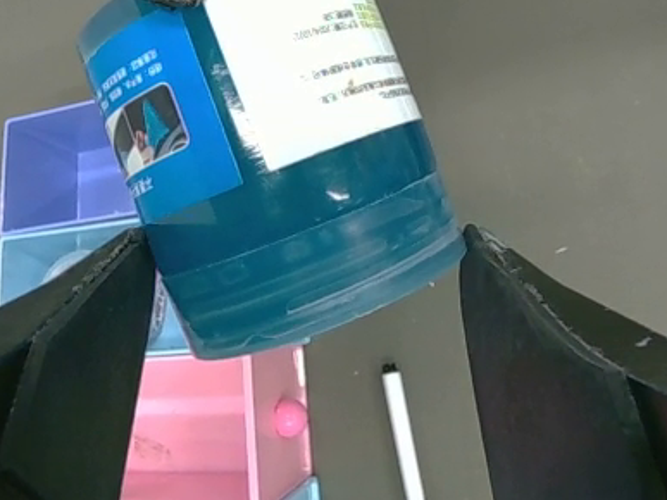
Q1. Side offset from my fingertips to the blue jar? Report lengths in centimeters.
A1. 0.7 centimeters to the left

